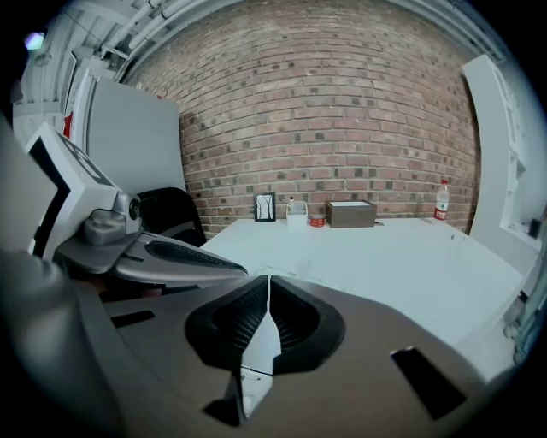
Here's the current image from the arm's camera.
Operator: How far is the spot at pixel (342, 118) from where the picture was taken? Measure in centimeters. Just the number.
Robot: 47.2
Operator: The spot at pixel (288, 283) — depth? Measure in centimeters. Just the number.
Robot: 8.6
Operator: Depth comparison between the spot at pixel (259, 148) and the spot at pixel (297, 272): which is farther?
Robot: spot at pixel (259, 148)
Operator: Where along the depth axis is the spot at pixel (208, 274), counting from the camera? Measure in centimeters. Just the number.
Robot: 8.2
